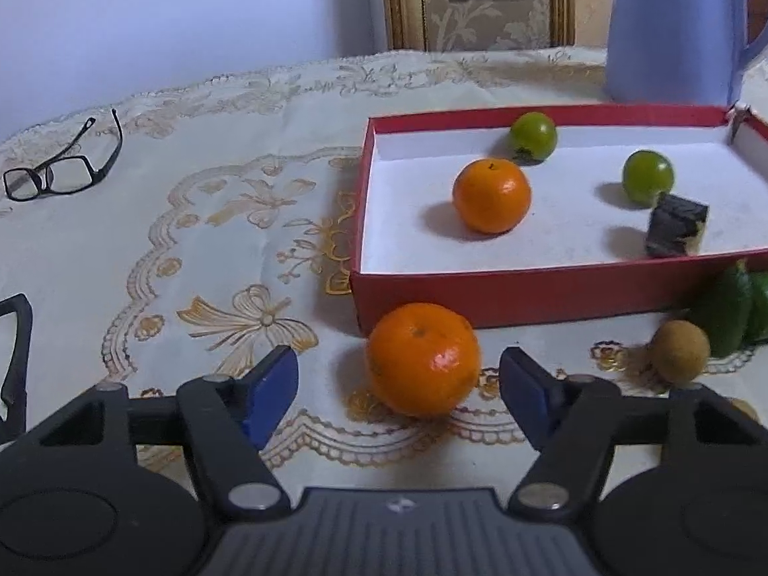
Q1. Check this for me: is the large orange at column 422, row 352 wider than 6 cm?
(A) Yes (B) No
A1. B

Q2. Which side of the image would the large orange at column 422, row 352 move toward on its way to the green fruit at column 646, row 170, the left or the right?
(A) right (B) left
A2. A

Q3. what move in the camera's directions, left/right, up/down and forward/back, gets the large orange at column 422, row 352 to where the red-rimmed white tray at column 603, row 274 is?
(A) 8 cm right, 2 cm up, 3 cm forward (B) 8 cm right, 2 cm down, 3 cm forward (C) 8 cm left, 2 cm up, 3 cm forward (D) 8 cm left, 2 cm down, 3 cm forward
A3. A

Q4. right or left: where does the large orange at column 422, row 352 have to go to get to the blue kettle?
(A) left (B) right
A4. B

